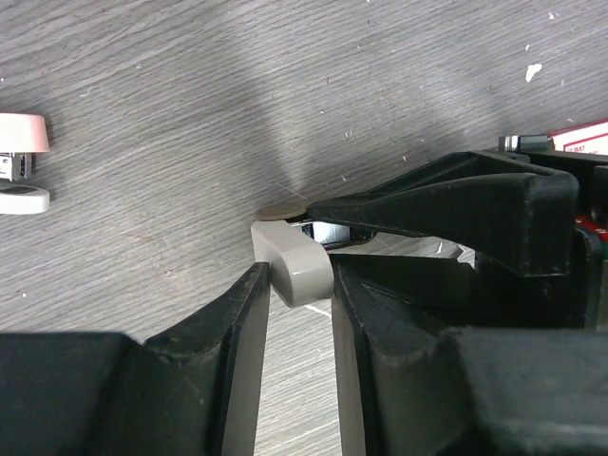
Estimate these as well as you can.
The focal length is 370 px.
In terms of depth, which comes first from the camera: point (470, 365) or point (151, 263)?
point (470, 365)
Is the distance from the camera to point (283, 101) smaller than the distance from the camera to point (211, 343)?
no
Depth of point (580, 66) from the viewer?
0.201 meters
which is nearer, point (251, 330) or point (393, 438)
point (393, 438)
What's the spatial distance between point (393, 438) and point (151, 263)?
0.165 meters
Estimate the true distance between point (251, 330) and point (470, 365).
0.067 meters
